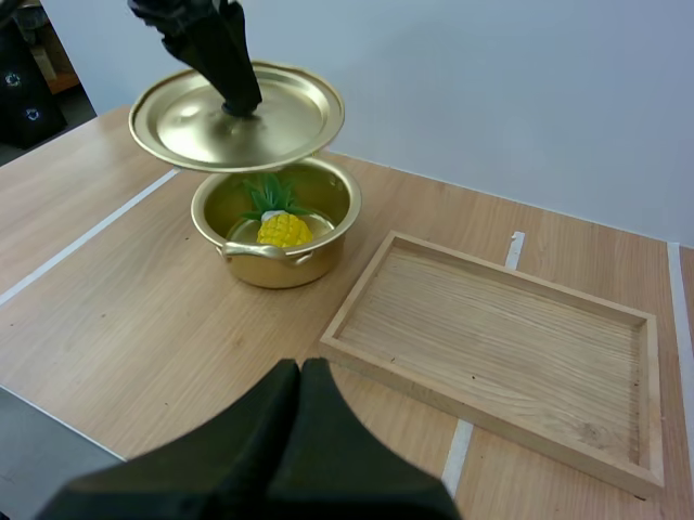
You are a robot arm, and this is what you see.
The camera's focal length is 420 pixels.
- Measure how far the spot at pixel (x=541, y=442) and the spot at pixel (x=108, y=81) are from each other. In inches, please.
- approx 32.4 in
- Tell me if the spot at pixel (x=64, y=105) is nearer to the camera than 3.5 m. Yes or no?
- yes
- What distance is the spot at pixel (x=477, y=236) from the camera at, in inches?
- That's 19.2 in.
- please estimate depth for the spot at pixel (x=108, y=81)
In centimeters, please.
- The spot at pixel (x=108, y=81) sits about 72.0 cm away.
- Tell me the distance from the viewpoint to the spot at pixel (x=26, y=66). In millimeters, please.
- 1951 mm, roughly.
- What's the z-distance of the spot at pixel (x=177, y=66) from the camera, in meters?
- Depth: 0.633 m.
